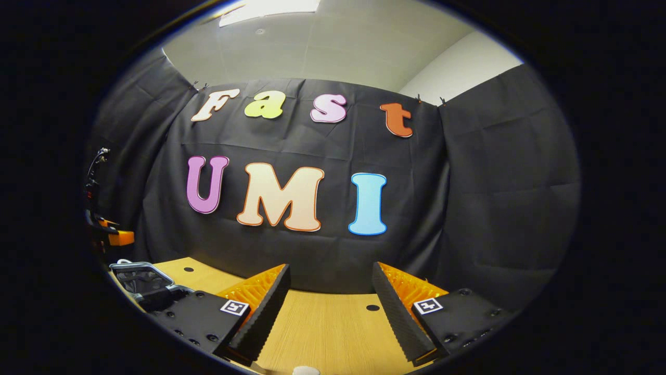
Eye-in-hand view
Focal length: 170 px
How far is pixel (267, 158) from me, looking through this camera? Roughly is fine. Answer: Roughly 69 cm.
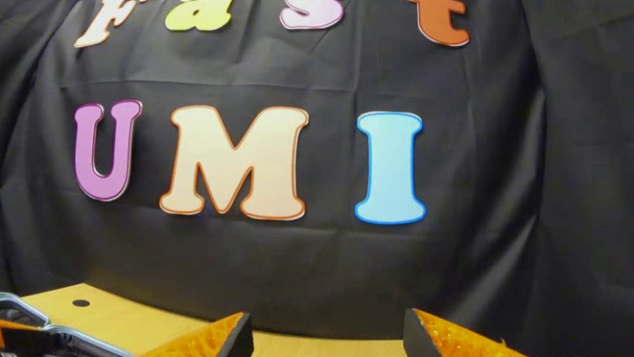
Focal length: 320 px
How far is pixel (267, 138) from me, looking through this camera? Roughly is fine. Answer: Roughly 72 cm.
